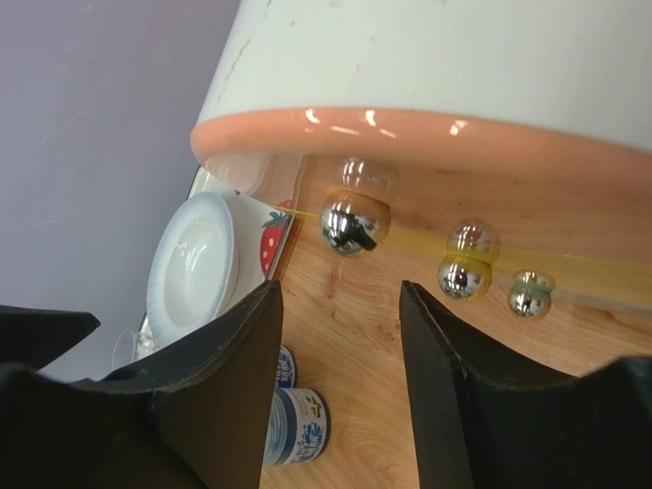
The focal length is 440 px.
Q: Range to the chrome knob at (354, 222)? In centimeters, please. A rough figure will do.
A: 13cm
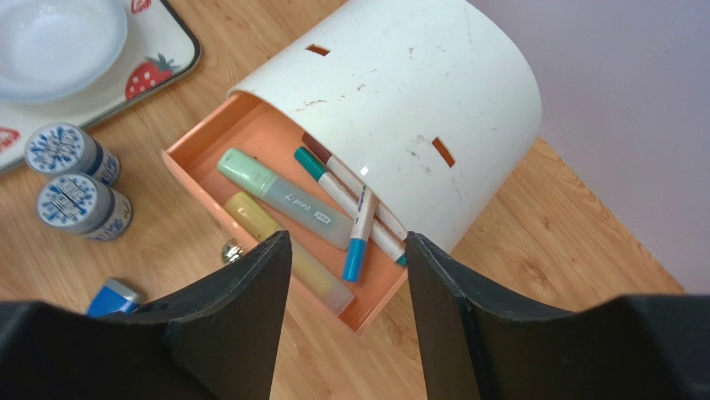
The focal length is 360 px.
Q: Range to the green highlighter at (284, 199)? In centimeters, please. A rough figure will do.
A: 26cm
